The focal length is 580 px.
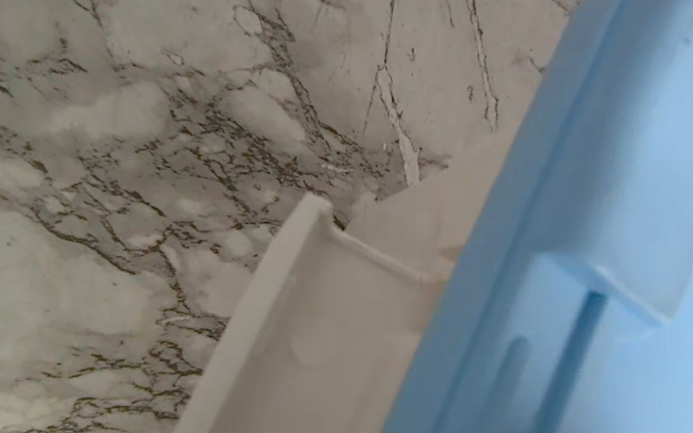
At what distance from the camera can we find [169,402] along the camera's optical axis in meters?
0.226

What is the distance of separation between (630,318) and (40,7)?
0.219 meters

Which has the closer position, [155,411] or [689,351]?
[689,351]

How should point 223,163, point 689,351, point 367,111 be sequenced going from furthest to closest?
point 367,111 → point 223,163 → point 689,351

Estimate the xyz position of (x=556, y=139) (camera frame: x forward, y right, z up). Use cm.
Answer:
(8.6, 3.2, 1.1)

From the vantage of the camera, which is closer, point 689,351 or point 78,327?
point 689,351

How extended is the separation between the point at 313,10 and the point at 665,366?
0.209m

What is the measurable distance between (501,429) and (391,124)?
0.203 m

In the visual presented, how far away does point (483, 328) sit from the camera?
0.079m

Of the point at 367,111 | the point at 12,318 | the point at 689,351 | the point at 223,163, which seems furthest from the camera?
the point at 367,111

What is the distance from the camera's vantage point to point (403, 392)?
0.276 feet

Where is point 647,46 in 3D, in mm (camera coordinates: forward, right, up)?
(86, 46, 24)

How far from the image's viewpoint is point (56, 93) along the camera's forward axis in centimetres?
22.1

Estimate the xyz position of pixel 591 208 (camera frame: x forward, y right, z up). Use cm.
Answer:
(7.9, 3.5, 0.1)

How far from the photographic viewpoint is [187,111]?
0.237 m

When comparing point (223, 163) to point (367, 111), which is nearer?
point (223, 163)

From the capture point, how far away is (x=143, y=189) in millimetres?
229

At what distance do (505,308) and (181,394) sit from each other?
180mm

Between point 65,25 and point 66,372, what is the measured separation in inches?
4.56

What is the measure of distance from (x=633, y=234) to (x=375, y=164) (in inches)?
7.34

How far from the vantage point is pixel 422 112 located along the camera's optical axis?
27.3 cm

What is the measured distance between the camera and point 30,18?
8.69 inches

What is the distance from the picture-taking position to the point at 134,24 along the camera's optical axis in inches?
9.14
